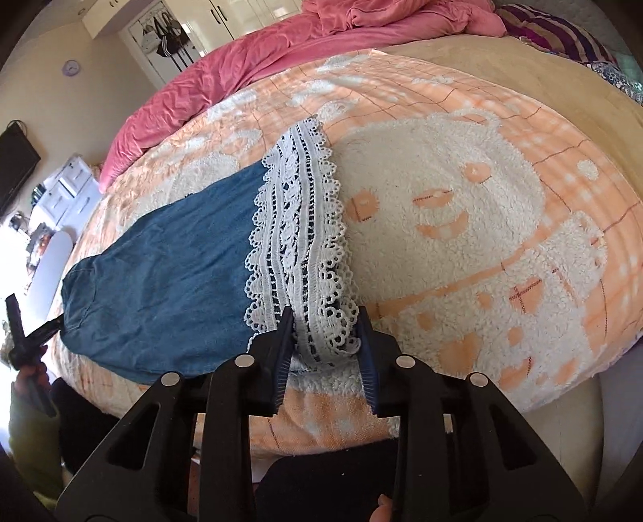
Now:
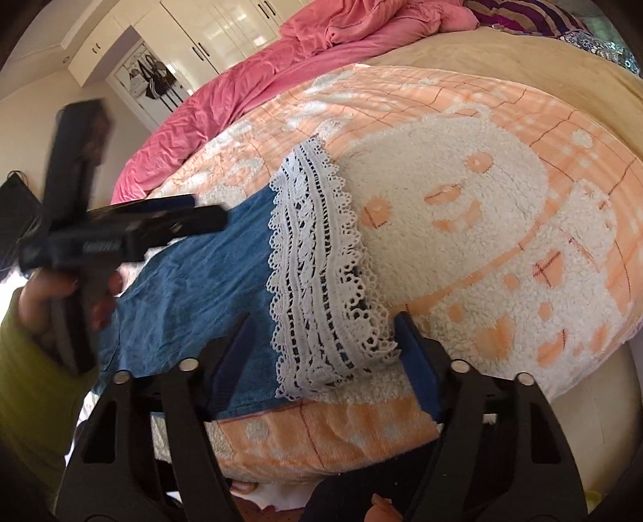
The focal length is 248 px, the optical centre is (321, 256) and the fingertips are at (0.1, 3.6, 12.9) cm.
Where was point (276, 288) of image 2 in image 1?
[255, 267]
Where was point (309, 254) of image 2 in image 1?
[292, 239]
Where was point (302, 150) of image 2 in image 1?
[298, 130]
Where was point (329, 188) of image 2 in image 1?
[319, 173]
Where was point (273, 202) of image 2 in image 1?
[263, 179]
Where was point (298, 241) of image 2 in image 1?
[281, 222]
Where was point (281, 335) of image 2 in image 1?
[259, 314]
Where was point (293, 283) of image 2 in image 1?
[274, 266]
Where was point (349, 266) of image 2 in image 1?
[332, 262]
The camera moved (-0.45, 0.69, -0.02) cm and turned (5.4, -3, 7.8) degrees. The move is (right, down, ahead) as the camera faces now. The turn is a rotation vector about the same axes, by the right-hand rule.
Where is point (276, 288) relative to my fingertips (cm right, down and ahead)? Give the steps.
Match in image 1: (255, 267)
Lens distortion: too large to triangulate
Depth by eye ≈ 15.5 cm
Right of the camera = (x - centre x) · depth / focal length = (276 - 321) · 15.5 / 248 = -2.8 cm
Down from the camera = (y - centre y) · depth / focal length = (288 - 256) · 15.5 / 248 = 2.0 cm
Offset = (right, down, depth) - fingertips = (-2.8, 2.0, 15.5) - (0.1, 3.6, 12.9) = (-2.9, -1.6, 2.6) cm
Would closing now pinch that exact spot? no
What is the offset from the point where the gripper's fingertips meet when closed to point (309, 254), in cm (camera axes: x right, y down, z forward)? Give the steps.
Match in image 1: (292, 239)
Lens distortion: small
With the camera's turn undone = (292, 239) rotated by (-5.4, 3, -7.8) degrees = (305, 266)
Shift in y = 266 - 254 = 12 px
Pixels from centre = 266 - 256 = 10 px
Depth = (focal length · move down - pixels from centre · move ahead) / shift = (248 · 0.69 - 10 · (-0.02)) / 12 = (171.12 - (-0.2)) / 12 = 171.32 / 12 = 14.3 cm
Right of the camera = (x - centre x) · depth / focal length = (309 - 321) · 14.3 / 248 = -0.7 cm
Down from the camera = (y - centre y) · depth / focal length = (254 - 256) · 14.3 / 248 = -0.1 cm
Offset = (right, down, depth) - fingertips = (-0.7, -0.1, 14.3) - (0.1, 3.6, 12.9) = (-0.8, -3.7, 1.4) cm
Would closing now pinch that exact spot? no
